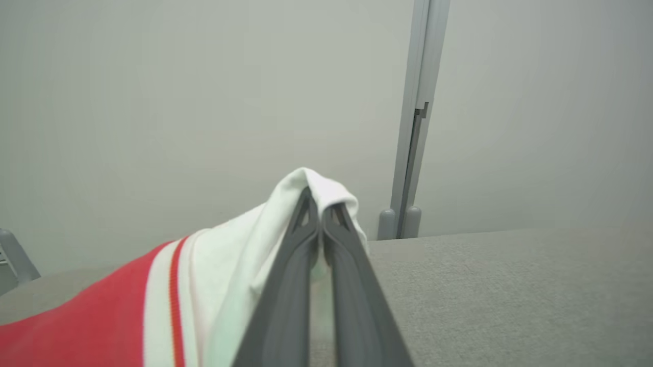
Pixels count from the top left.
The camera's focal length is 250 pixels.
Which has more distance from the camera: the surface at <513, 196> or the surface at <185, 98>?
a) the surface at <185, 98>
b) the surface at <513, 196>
b
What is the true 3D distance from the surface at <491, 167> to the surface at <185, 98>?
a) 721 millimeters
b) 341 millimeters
a
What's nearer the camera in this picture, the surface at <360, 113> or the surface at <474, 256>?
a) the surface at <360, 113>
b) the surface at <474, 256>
b
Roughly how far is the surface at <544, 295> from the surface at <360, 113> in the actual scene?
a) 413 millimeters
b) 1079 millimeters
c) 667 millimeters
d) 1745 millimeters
a
